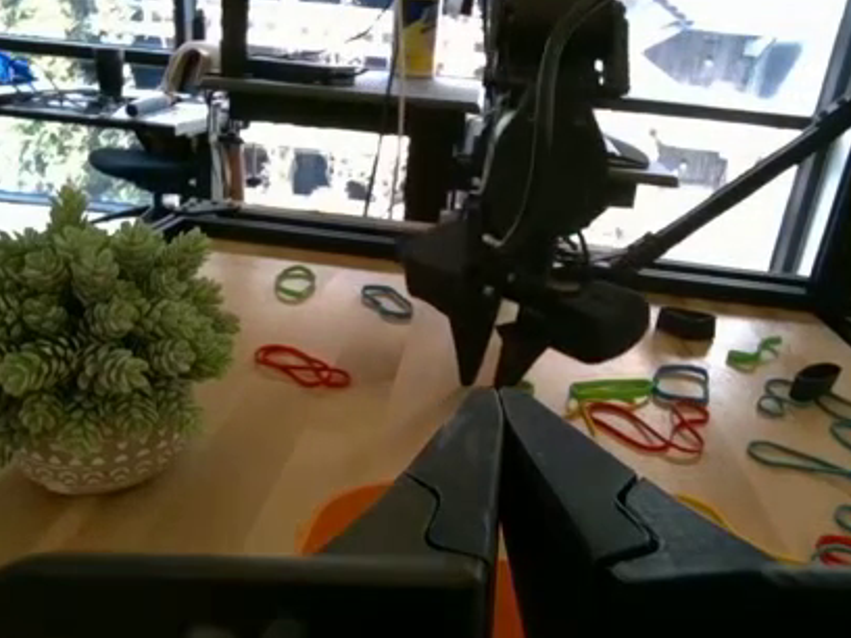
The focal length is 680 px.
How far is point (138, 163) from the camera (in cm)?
293.8
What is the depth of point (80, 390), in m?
0.293
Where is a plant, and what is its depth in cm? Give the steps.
Position in the image: (74, 336)
Endpoints: (8, 235), (103, 435)
Size in pixels = √((103 − 8)² + (435 − 235)²) = 221 px
Actual size ≈ 10.3 cm
Distance from the camera = focal length × actual size / size in pixels = 680 × 10.3 / 221 = 31.7 cm
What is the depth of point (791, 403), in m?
0.524
